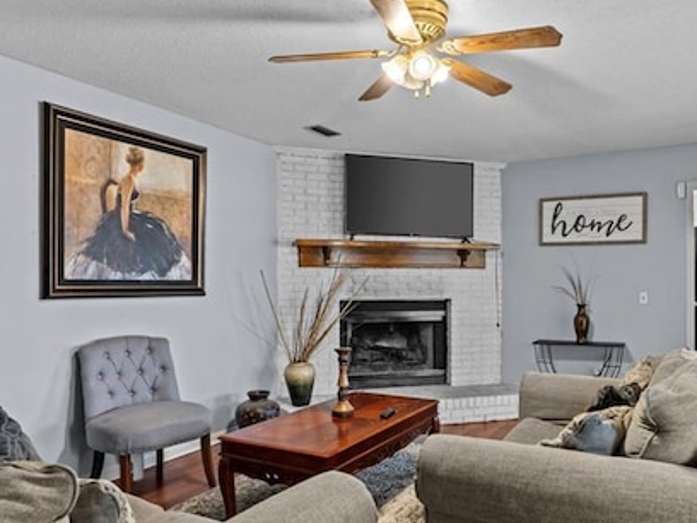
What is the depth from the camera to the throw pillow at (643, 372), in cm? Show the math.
Edge pixels: (656, 356), (640, 389)
True span across the view ≈ 17.2 cm
Apparent span = √((656 - 640)² + (389 - 356)²) = 37 px
Focal length ≈ 550 px
Distance = focal length × true span / apparent span = 550 × 17.2 / 37 = 255.7 cm
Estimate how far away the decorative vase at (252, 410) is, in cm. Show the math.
Edge pixels: (228, 426), (281, 408)
True span across the view ≈ 38.4 cm
Apparent span = √((281 - 228)² + (426 - 408)²) = 56 px
Distance = focal length × true span / apparent span = 550 × 38.4 / 56 = 377.1 cm
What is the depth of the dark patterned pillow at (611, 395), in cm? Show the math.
Edge pixels: (586, 410), (642, 388)
True span across the view ≈ 25.2 cm
Apparent span = √((642 - 586)² + (410 - 388)²) = 60 px
Distance = focal length × true span / apparent span = 550 × 25.2 / 60 = 231.0 cm
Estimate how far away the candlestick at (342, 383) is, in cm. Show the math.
Edge pixels: (346, 346), (342, 417)
True span across the view ≈ 38.5 cm
Apparent span = √((346 - 342)² + (417 - 346)²) = 71 px
Distance = focal length × true span / apparent span = 550 × 38.5 / 71 = 298.2 cm
